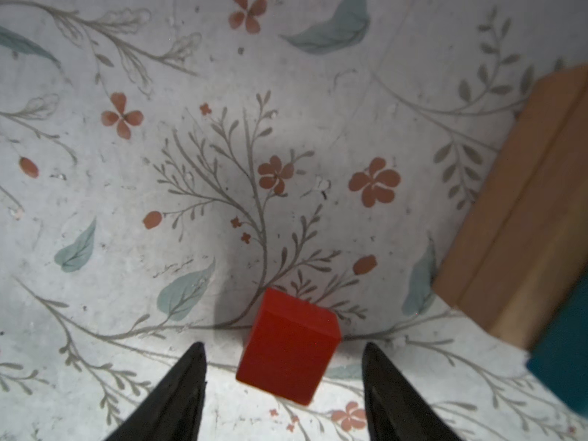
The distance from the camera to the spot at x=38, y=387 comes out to 0.111 metres.
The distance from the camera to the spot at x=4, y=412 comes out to 0.114 metres.
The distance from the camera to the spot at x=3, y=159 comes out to 0.089 metres.
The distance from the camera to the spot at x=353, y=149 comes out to 0.088 metres.
